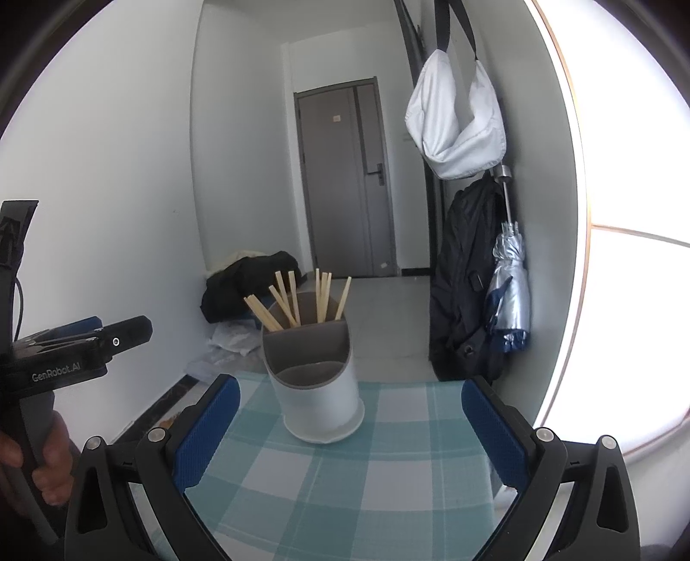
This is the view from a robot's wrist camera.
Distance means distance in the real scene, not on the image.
Going straight from point column 434, row 142 to point column 317, row 108 covers 237cm.
Looking at point column 399, row 373 and point column 317, row 108, the camera sits closer to point column 399, row 373.
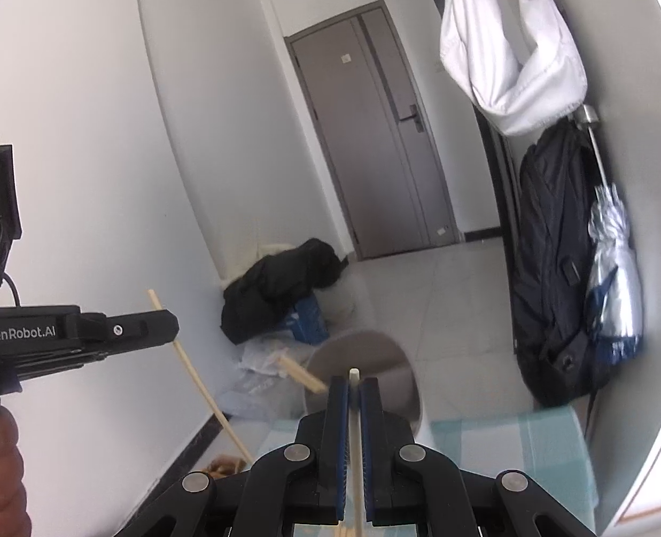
Going straight from point column 343, row 32 to point column 336, row 438 covers 272cm.
Looking at point column 310, row 305 and point column 336, row 438, the camera sits closer to point column 336, row 438.
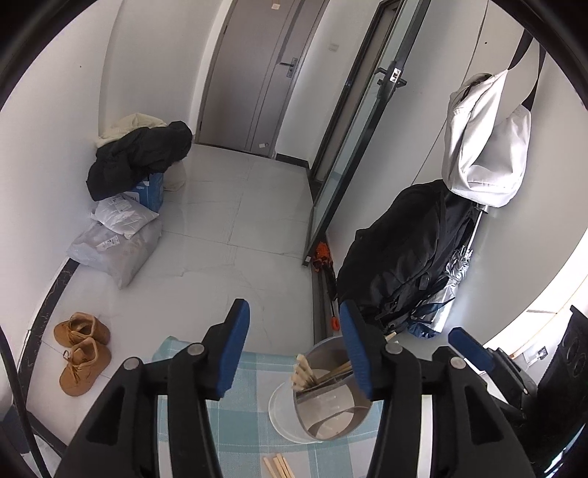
Going straight from point column 396, row 311 to point column 443, row 323 covers 12cm.
Looking at point column 443, row 323 and point column 396, row 311, the camera sits closer to point column 443, row 323.
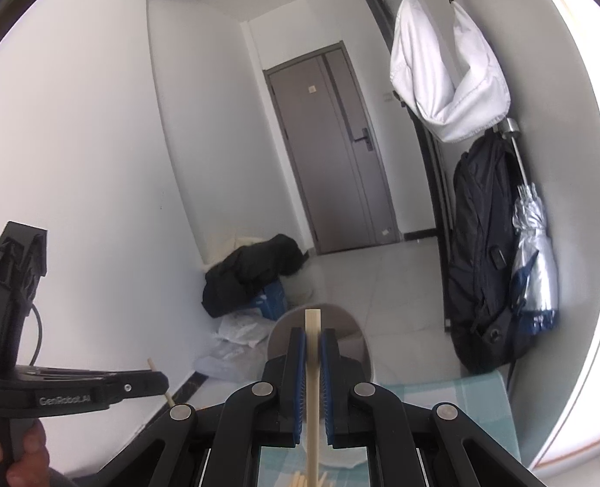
Going straight from point column 518, row 420 to point column 425, row 291 covers 105cm.
Looking at point column 325, row 193 and point column 138, row 310, the camera sits closer to point column 138, row 310.
